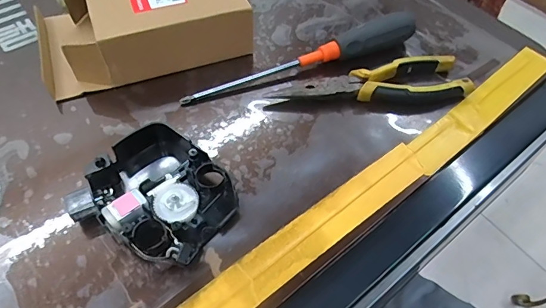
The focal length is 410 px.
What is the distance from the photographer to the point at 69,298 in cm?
28.0

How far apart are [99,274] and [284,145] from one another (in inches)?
7.03

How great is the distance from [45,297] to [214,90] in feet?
0.726

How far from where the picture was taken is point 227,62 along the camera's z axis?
0.425 metres

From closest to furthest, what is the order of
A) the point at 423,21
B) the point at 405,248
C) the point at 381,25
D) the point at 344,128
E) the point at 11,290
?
the point at 11,290
the point at 405,248
the point at 344,128
the point at 381,25
the point at 423,21

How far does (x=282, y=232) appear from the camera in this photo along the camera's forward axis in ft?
1.029

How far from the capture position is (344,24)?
0.468 meters

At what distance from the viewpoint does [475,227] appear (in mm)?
1204

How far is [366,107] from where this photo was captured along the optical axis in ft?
1.290

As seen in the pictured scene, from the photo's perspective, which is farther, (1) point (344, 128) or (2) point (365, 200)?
(1) point (344, 128)

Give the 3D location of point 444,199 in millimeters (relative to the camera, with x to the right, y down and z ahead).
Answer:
(151, 40, 357)

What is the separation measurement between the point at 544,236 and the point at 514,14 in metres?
1.293

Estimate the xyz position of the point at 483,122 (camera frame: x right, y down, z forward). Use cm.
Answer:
(20.1, -3.0, 38.9)

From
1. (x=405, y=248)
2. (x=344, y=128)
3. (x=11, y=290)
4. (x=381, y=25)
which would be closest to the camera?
(x=11, y=290)

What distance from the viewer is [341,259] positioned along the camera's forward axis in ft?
1.030

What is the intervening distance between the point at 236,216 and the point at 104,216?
0.318 feet

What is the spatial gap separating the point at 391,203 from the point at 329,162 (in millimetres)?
62

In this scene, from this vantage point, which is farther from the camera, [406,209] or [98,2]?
[98,2]

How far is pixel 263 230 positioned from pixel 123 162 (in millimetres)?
130

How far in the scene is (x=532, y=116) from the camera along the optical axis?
42.1cm

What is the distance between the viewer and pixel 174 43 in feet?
1.281

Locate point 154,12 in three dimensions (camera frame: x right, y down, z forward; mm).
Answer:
(-112, -134, 384)
